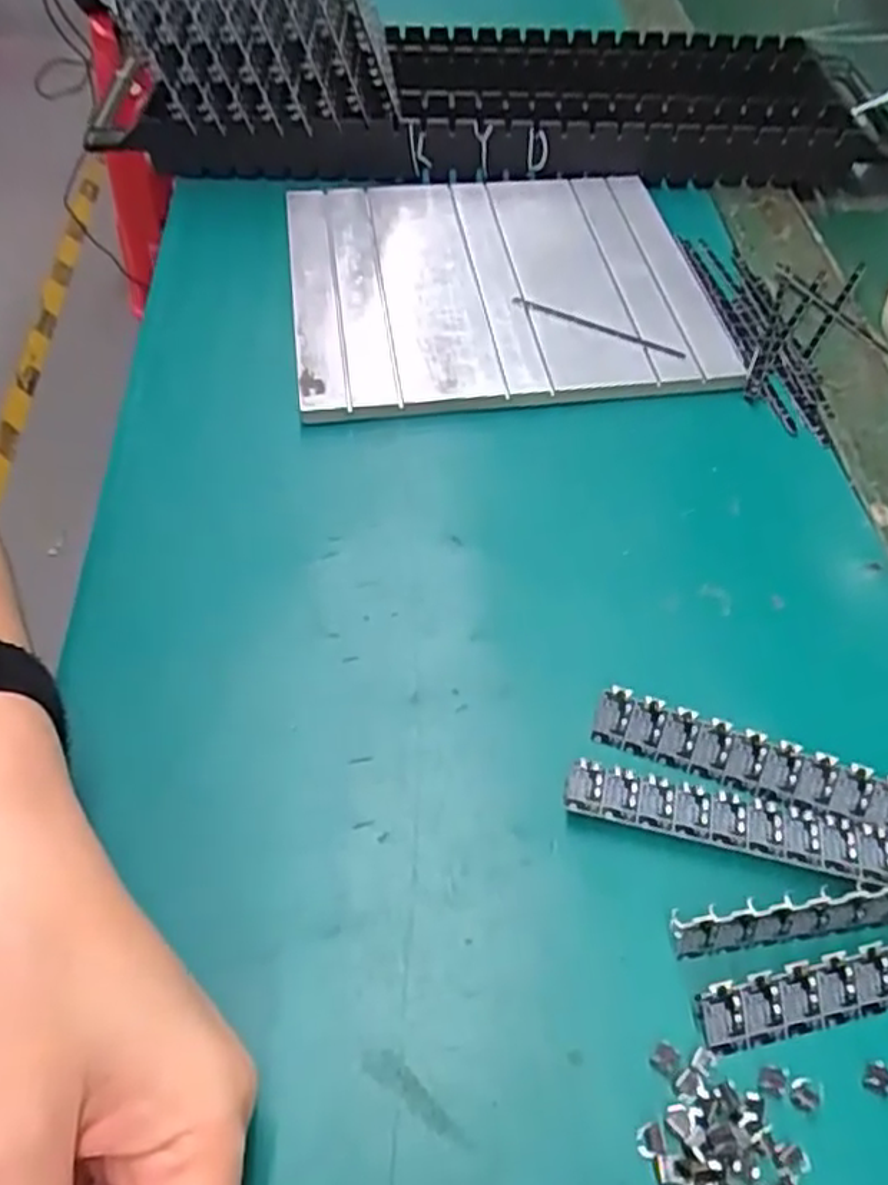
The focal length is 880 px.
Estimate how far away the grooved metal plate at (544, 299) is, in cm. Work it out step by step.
Endpoints: (292, 322), (706, 293)
Physical size ≈ 20.7 cm
Size in the image = √((706 - 292)² + (322 - 293)²) = 415 px
Depth = focal length × physical size / size in the image = 880 × 20.7 / 415 = 43.9 cm
